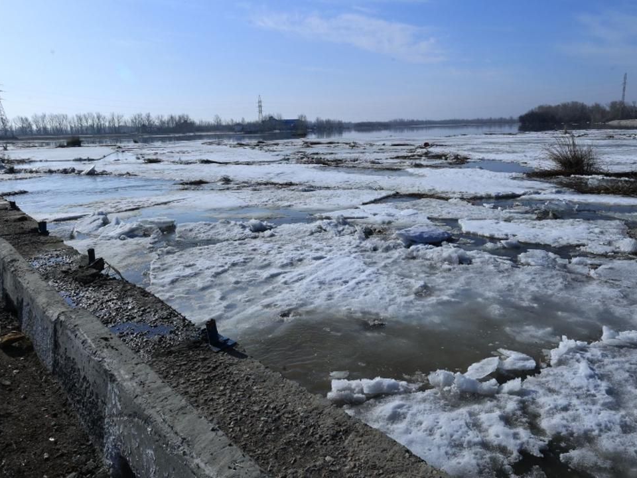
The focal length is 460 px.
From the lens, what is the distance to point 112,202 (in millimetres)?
13897

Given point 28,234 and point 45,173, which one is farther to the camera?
point 45,173

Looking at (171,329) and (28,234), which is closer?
(171,329)

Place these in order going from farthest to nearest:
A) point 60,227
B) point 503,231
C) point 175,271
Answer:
point 60,227 > point 503,231 > point 175,271

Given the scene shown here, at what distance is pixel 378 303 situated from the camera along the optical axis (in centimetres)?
521

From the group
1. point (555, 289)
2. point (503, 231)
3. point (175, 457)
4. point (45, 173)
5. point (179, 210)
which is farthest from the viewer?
point (45, 173)

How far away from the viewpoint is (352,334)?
4501mm

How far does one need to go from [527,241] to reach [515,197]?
216 inches

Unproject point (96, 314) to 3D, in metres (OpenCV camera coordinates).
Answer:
(-1.88, 0.64, 3.97)

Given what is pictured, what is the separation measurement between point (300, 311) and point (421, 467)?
3035 millimetres

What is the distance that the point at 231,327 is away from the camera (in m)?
4.72

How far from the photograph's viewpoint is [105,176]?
22.5 meters

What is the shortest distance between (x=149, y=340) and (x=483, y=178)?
1541 cm

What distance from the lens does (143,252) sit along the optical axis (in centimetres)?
769

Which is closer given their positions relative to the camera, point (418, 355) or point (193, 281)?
point (418, 355)

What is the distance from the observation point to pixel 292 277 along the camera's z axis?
6207 mm

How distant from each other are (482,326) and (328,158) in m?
26.0

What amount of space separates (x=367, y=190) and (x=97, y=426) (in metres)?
13.0

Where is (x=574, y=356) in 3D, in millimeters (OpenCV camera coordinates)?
(2184, 1005, 3880)

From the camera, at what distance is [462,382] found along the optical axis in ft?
11.3

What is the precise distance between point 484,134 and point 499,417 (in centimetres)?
7156

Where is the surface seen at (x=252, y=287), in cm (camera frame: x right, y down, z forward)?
(-84, 62, 588)

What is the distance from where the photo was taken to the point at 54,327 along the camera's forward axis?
3212 mm
